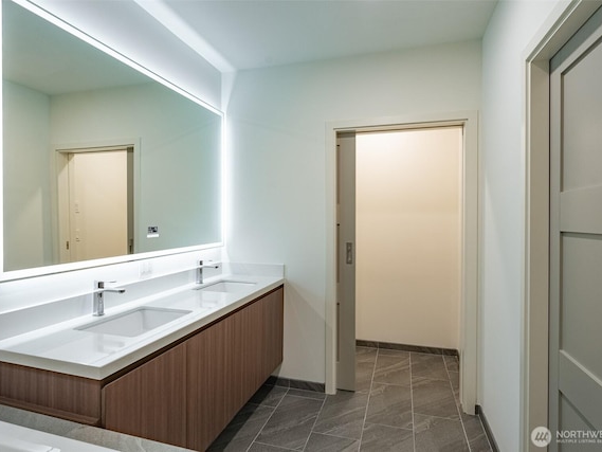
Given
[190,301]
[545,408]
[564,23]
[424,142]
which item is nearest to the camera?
[564,23]

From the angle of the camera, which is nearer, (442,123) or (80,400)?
(80,400)

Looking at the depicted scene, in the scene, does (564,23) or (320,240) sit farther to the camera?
(320,240)

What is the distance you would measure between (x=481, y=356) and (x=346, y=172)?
1599mm

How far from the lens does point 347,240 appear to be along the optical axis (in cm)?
268

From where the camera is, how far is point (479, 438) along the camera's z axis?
212 centimetres

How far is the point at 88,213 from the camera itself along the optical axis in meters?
1.71

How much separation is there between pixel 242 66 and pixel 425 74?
1.42 m

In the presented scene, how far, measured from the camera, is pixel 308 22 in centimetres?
215

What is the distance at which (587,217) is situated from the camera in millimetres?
1196

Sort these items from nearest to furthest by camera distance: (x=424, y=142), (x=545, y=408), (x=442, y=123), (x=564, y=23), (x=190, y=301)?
(x=564, y=23), (x=545, y=408), (x=190, y=301), (x=442, y=123), (x=424, y=142)

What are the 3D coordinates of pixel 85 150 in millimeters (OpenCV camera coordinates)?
(-1091, -379, 1667)

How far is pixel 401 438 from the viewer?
6.94 feet

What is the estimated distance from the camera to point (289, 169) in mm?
2696

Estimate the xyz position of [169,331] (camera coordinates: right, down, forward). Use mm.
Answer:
(-556, 447, 1408)

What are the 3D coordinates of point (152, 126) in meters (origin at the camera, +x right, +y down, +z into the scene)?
(-0.95, -0.64, 2.13)

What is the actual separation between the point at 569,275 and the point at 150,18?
2.55 m

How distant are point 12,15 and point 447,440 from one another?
306 cm

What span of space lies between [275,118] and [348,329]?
179 cm

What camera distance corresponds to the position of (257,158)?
109 inches

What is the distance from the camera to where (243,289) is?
2.32 m

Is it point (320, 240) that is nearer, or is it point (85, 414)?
point (85, 414)

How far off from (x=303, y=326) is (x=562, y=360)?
1693 millimetres
